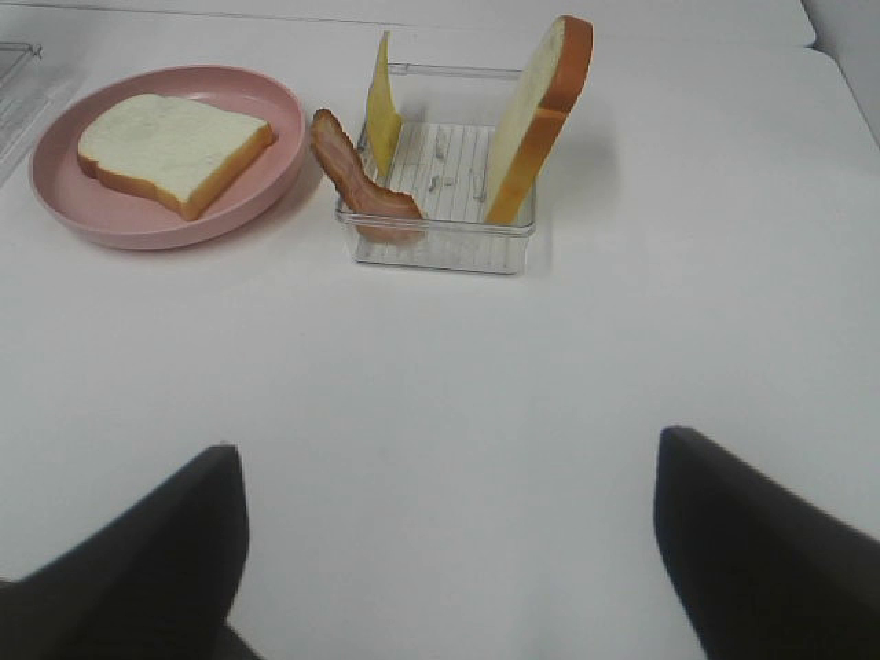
Centering the tool tip on the yellow cheese slice calls for a sideways translation of 0.035 metres left.
To line the gripper up with the yellow cheese slice in its own frame, it must move 0.015 metres up.
The yellow cheese slice lies ahead of the gripper tips, along the gripper axis, by 0.446 metres.
